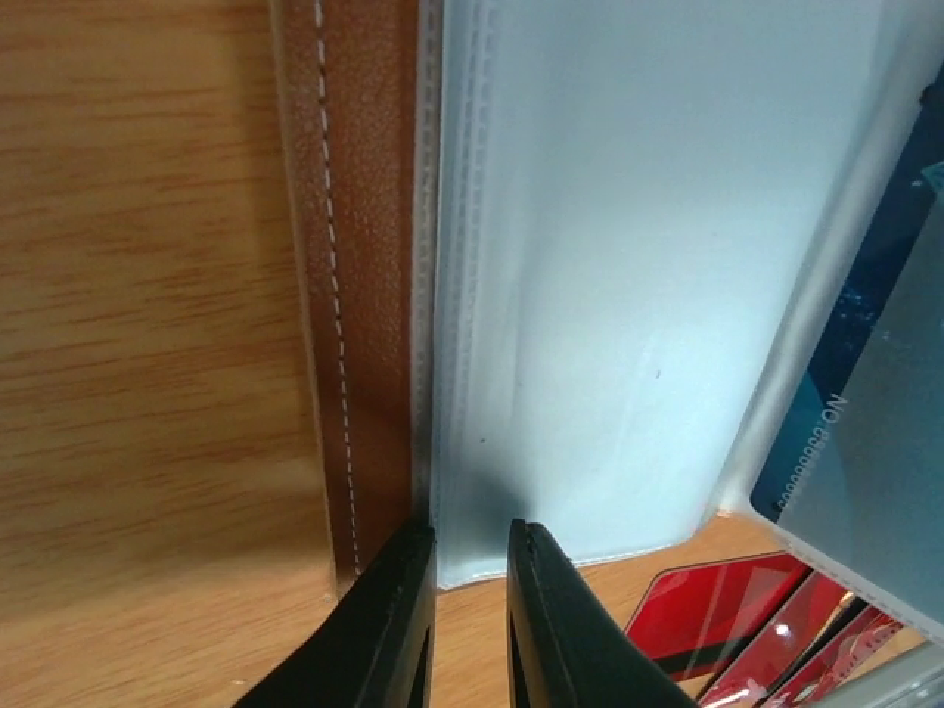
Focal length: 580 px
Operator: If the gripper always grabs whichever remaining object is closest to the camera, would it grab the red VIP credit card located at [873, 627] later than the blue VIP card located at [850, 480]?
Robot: yes
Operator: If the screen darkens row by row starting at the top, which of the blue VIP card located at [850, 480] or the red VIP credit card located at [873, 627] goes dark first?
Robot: the blue VIP card
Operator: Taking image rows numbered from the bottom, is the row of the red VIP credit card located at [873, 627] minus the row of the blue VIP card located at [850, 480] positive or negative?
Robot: negative
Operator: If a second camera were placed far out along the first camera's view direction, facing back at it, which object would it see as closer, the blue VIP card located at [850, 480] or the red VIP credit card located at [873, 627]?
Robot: the red VIP credit card
